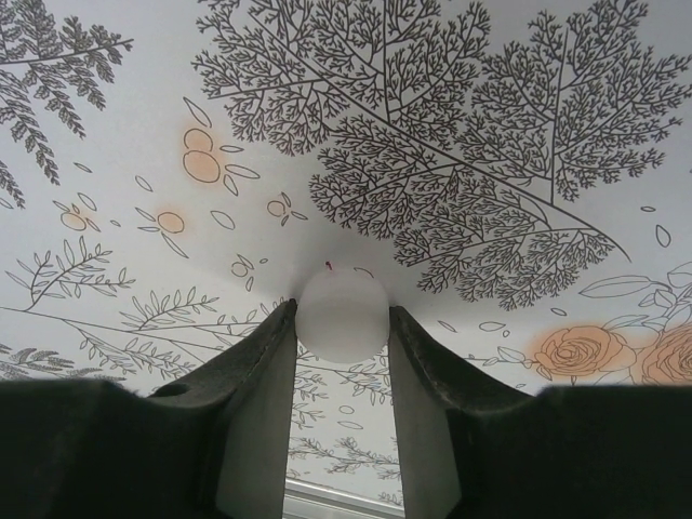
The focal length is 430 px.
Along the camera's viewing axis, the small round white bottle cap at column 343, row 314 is 13.5 cm out.
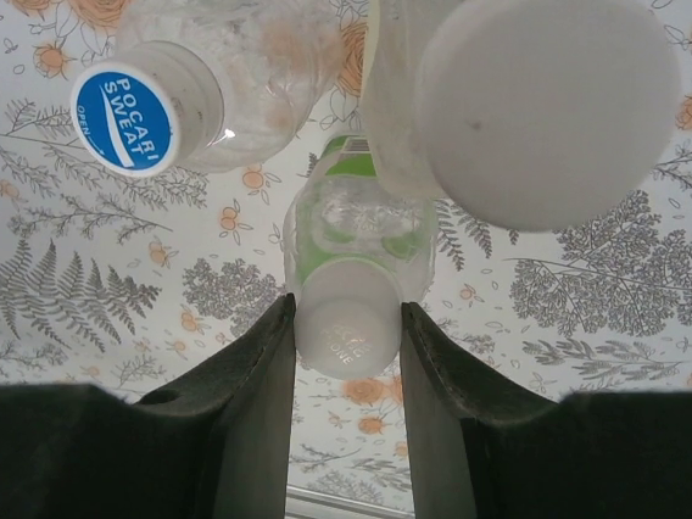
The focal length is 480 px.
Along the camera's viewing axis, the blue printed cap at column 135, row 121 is 11.6 cm out.
